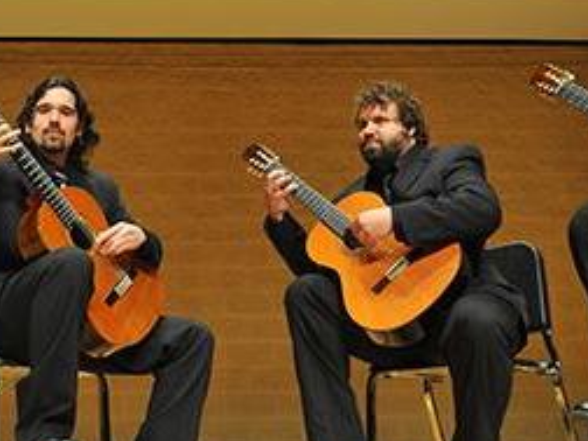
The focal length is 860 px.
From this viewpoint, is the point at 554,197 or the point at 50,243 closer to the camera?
the point at 50,243

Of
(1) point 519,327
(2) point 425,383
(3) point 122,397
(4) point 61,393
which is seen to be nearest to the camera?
(4) point 61,393

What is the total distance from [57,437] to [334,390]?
81 cm

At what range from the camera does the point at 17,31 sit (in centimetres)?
507

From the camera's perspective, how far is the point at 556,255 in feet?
17.7

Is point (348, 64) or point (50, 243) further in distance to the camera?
point (348, 64)

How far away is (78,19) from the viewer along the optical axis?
4.97 m

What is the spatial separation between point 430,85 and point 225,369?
7.29 feet

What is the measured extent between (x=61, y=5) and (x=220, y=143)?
1.26 metres

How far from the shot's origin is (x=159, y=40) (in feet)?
17.7

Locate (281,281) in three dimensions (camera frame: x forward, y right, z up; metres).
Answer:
(5.15, -0.09, -0.36)

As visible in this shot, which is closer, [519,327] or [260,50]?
[519,327]

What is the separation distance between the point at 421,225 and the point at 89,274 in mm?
863

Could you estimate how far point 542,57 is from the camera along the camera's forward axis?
5.72m

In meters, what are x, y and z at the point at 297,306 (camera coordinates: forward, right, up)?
(2.44, 0.00, -0.24)

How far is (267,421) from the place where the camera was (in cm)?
492

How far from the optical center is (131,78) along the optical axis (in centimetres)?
532

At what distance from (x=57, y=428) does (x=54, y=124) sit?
3.32 feet

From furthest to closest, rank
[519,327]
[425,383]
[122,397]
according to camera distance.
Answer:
[122,397] > [425,383] > [519,327]

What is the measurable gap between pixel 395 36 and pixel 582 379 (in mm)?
2341

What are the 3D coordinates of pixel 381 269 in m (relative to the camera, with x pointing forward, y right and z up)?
(2.37, 0.23, -0.13)

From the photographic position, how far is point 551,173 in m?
5.54

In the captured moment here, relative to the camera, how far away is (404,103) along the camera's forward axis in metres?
2.78
